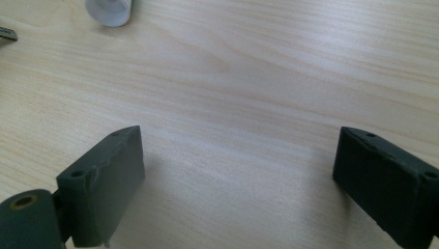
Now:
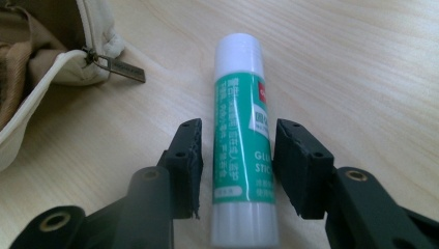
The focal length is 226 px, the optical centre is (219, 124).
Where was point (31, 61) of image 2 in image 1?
out of view
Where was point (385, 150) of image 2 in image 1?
[234, 43]
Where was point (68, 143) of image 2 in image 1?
out of view
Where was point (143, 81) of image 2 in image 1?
[15, 39]
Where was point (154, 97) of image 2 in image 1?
[29, 50]
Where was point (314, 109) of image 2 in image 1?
[175, 28]
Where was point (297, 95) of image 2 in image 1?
[160, 22]
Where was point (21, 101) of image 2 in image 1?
out of view
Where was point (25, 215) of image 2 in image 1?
out of view
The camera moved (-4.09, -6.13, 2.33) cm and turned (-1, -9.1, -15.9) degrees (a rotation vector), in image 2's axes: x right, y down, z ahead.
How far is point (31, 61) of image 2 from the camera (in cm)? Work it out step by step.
In image 1: out of view, so can't triangulate
Estimated depth ≈ 8.8 cm
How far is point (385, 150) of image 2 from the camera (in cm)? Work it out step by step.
In image 1: (234, 43)
Lens distortion: small
Corrected for the turn = (234, 43) rotated by (1, 9.1, 15.9) degrees = (294, 48)
Shift in y = 48 - 150 = -102 px
Pixels from centre = 48 - 124 = -76 px
Depth = (focal length × move down - pixels from centre × move ahead) / shift = (226 × (-6.13) - (-76) × 2.33) / (-102) = (-1385.38 - (-177.08)) / (-102) = -1208.3 / (-102) = 11.8 cm
